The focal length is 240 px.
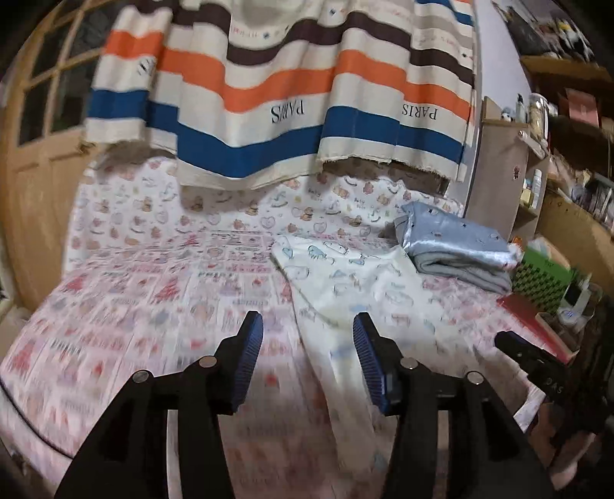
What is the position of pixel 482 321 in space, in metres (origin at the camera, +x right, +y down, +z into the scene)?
(0.299, 0.110, 0.304)

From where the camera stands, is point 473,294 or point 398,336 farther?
point 473,294

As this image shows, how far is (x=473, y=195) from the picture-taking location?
25.58 inches

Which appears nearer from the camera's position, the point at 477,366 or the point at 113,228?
the point at 477,366

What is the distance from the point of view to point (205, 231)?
470 millimetres

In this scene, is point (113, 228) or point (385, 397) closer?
point (385, 397)

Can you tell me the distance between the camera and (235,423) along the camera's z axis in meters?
0.14

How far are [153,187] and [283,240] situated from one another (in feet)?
1.08

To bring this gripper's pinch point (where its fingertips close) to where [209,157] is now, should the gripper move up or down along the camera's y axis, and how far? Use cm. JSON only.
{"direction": "up", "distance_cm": 21.1}

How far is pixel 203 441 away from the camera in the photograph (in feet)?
0.14

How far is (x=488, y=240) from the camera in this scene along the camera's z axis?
437 mm

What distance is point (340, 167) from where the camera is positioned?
0.55 metres

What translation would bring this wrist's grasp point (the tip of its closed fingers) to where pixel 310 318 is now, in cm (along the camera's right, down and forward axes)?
(0.6, 3.6, 12.8)

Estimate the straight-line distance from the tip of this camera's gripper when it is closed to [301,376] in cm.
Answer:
9.8

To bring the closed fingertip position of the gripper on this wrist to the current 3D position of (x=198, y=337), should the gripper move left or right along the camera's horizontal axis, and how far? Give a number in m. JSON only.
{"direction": "left", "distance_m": 0.108}

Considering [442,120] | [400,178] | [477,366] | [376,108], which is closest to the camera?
[477,366]

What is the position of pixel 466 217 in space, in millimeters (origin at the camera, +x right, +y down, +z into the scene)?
(569, -136, 689)

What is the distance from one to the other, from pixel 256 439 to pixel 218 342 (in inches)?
4.18

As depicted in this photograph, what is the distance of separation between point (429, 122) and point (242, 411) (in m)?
0.70

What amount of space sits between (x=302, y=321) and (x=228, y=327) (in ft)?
0.27

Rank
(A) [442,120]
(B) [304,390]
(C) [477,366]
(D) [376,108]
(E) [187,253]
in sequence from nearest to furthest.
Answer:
1. (B) [304,390]
2. (C) [477,366]
3. (E) [187,253]
4. (D) [376,108]
5. (A) [442,120]

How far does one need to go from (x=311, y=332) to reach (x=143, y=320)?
0.641ft

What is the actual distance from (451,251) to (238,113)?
510 millimetres

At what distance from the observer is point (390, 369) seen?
0.241 feet

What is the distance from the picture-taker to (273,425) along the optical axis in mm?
148

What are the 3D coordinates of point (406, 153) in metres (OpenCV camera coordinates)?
(0.288, -0.290, 0.583)

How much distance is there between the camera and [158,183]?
437 millimetres
